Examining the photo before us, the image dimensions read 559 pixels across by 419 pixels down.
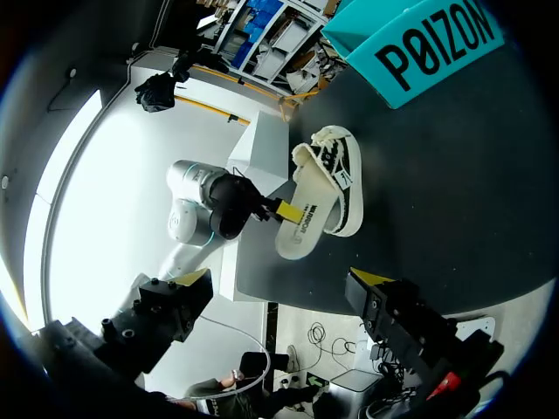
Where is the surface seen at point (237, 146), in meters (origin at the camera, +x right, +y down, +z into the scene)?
(-0.208, -0.294, 0.832)

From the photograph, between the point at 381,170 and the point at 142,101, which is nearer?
the point at 381,170

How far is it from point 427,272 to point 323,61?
1956mm

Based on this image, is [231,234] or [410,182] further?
[231,234]

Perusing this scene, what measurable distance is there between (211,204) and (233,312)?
5.047 feet

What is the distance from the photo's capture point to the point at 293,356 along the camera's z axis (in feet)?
4.17

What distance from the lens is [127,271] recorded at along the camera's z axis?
1085mm

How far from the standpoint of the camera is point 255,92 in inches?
81.49

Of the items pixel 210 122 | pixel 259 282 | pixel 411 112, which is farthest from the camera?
pixel 210 122

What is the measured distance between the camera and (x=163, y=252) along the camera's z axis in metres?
1.31

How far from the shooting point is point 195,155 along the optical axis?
166.8cm

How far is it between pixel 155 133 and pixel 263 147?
164.1cm

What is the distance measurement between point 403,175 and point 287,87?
2698mm

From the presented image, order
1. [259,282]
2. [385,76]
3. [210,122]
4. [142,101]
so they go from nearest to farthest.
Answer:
[385,76], [259,282], [142,101], [210,122]

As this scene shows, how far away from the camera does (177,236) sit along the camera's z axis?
1.239ft

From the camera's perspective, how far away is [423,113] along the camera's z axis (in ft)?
0.73

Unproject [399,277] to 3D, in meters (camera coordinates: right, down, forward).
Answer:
(0.179, 0.105, 0.221)

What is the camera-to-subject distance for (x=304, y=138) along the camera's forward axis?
1.893ft

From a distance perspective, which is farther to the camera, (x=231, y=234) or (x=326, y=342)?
(x=326, y=342)

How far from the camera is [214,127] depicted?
6.028 ft

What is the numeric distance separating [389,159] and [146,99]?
175.1cm

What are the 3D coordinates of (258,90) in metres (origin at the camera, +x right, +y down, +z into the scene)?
(-0.259, -1.409, 1.880)

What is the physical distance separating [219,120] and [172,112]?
0.59 metres
